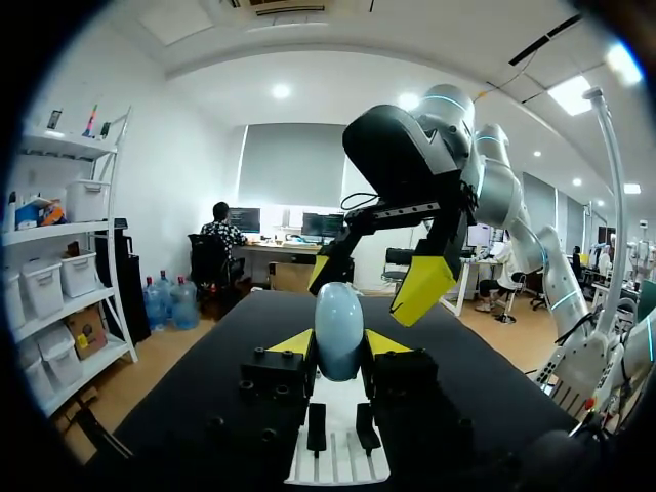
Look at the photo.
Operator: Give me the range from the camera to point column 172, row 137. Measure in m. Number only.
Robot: 1.589
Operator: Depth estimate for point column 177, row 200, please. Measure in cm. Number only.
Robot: 190.8
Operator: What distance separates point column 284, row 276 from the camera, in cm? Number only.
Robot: 156.5
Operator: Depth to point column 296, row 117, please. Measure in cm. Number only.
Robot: 260.3
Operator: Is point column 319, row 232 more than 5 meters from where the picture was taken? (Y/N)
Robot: N
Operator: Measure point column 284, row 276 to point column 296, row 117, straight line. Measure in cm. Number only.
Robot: 232.7
